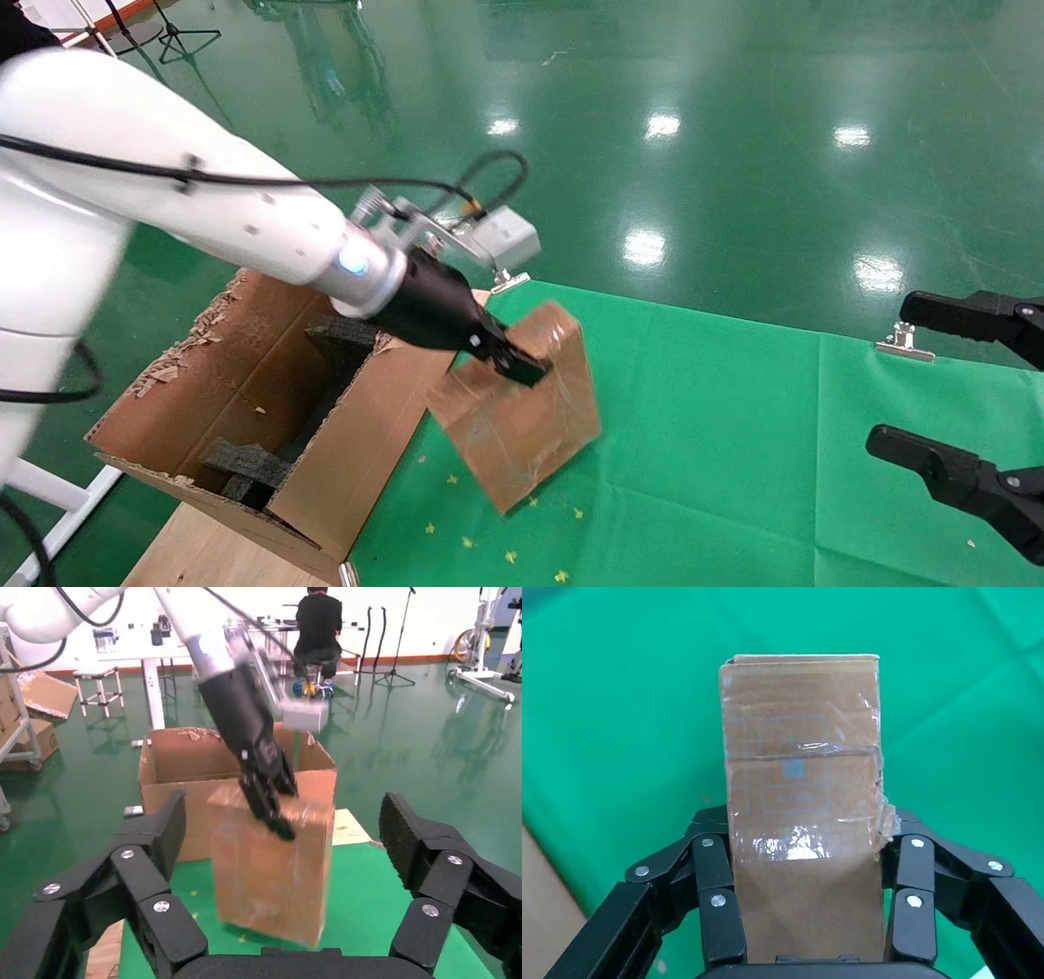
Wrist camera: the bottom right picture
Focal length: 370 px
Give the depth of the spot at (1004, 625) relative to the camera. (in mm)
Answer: 433 millimeters.
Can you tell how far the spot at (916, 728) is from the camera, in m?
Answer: 0.421 meters.
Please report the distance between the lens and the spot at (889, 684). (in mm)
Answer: 415 millimeters.
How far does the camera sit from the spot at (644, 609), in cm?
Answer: 37.7 centimeters.
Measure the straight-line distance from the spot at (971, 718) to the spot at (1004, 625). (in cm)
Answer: 11.3 centimeters.
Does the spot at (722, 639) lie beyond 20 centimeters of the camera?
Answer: Yes.
